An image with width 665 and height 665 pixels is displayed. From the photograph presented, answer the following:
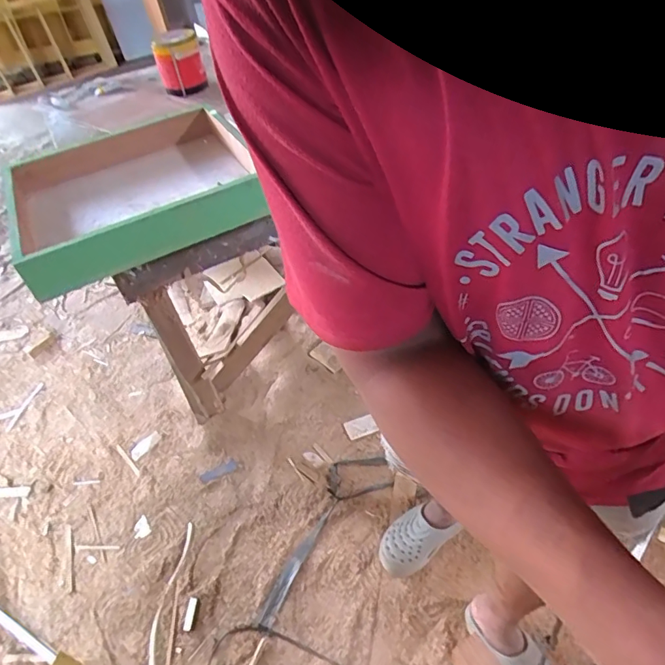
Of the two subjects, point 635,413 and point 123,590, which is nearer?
point 635,413

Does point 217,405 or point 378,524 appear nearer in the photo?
point 378,524

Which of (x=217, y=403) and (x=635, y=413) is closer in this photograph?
(x=635, y=413)

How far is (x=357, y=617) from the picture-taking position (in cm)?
117.8

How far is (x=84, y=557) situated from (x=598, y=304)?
1491 mm

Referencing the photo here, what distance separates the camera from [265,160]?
27.6 cm

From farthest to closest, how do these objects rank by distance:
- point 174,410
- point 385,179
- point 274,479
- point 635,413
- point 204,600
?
point 174,410, point 274,479, point 204,600, point 635,413, point 385,179

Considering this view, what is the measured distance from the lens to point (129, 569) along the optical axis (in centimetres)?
130.6

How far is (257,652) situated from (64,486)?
30.84 inches

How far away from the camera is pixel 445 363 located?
33.8 centimetres

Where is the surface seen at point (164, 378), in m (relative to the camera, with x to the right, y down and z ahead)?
(-0.607, 0.166, 1.742)

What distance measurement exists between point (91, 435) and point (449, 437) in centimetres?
159.4

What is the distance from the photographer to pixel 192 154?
1.262 meters

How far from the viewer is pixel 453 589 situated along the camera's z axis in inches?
47.54

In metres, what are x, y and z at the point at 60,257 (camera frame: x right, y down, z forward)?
(-0.515, -0.141, 0.912)

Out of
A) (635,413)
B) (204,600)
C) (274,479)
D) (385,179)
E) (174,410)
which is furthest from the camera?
(174,410)

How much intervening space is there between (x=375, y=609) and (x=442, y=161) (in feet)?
4.026

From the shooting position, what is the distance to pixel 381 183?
258 millimetres

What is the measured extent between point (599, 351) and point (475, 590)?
1.098 meters

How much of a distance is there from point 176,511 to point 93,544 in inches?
9.40

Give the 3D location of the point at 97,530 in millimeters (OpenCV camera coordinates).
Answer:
(-678, 569, 1389)

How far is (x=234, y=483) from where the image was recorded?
1451 mm

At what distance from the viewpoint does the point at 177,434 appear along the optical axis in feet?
5.083
